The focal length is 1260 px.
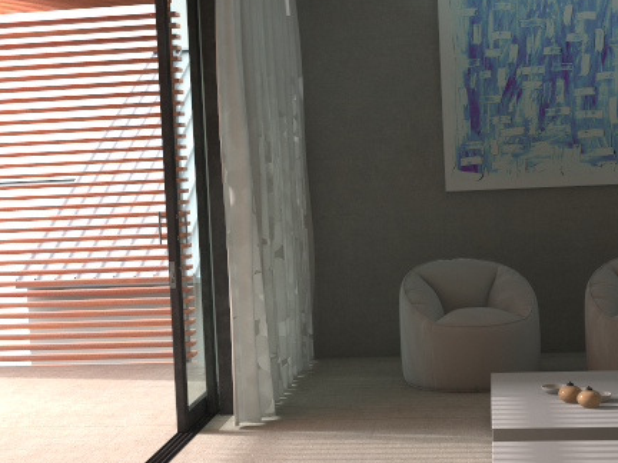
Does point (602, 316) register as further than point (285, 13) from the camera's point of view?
No

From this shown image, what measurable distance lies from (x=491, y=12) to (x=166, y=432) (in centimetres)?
400

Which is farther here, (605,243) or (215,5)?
(605,243)

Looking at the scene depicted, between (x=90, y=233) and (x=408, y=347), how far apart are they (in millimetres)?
6297

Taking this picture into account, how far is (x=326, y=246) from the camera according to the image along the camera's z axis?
31.5 feet

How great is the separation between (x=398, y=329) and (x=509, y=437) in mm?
3672

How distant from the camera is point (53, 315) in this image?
32.8ft

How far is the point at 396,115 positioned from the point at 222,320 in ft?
8.43

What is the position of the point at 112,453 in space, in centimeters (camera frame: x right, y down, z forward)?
(-107, 122, 691)

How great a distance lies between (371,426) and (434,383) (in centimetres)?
102

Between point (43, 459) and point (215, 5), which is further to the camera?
point (215, 5)

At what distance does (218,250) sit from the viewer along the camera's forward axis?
25.1 feet

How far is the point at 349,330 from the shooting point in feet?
31.5

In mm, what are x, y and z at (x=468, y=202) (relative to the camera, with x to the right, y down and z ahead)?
(1188, -219, 9423)

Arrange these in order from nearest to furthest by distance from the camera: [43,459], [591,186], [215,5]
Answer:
[43,459], [215,5], [591,186]

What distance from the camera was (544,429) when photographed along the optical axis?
5.88 m

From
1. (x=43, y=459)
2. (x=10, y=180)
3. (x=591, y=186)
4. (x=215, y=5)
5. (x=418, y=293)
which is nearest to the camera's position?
(x=43, y=459)

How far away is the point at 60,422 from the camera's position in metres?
7.81

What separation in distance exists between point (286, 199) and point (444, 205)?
141 cm

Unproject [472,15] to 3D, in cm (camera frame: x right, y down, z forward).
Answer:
(120, -159, 929)

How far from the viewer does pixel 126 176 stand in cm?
1496

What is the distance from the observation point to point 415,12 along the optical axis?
938 centimetres

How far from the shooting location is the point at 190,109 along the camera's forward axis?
7.75 m
